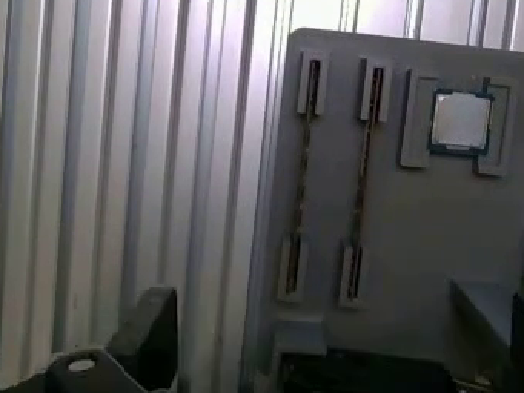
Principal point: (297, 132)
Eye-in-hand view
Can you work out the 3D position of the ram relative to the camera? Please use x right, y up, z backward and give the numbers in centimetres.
[3.8, -3.1, -35.8]

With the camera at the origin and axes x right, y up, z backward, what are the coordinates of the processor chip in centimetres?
[9.5, 0.6, -35.1]

